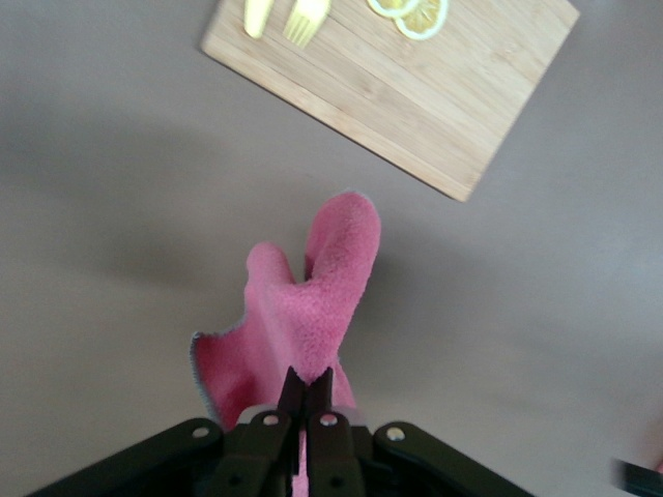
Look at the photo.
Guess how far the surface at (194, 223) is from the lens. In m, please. roughly 0.422 m
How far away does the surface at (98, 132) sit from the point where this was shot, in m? roughly 0.368 m
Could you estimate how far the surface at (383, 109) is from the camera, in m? roughly 0.417 m
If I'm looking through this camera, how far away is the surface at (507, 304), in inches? roughly 22.8 in
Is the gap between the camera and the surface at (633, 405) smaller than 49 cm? nope
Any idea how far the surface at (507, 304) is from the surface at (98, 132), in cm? roughly 54.6 cm
